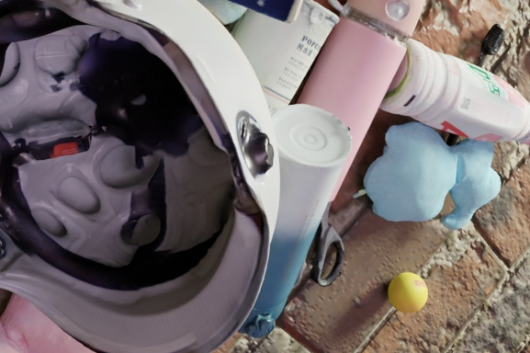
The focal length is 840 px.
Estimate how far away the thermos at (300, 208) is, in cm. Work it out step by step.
Edges: (298, 103), (265, 336)
True size parallel to the image plane: about 18.6 cm
Size in pixels = sqrt((298 - 265)^2 + (336 - 103)^2) = 235 px
Distance from the camera = focal length * true size / size in pixels = 840 * 18.6 / 235 = 66.5 cm
